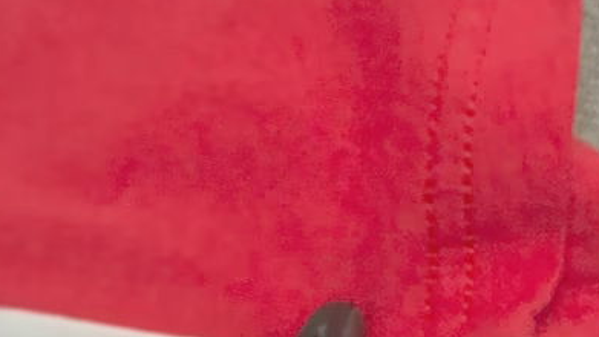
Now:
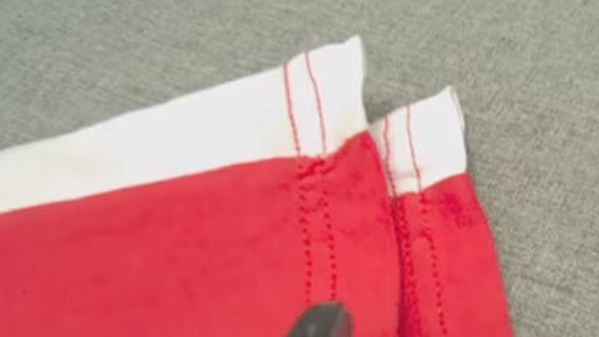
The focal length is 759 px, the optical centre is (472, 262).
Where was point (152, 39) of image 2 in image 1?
out of view
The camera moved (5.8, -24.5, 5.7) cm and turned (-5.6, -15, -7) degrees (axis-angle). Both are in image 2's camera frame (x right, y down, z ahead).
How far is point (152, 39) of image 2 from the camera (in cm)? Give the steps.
Same point in image 1: out of view, so can't triangulate
Estimated depth ≈ 22.1 cm
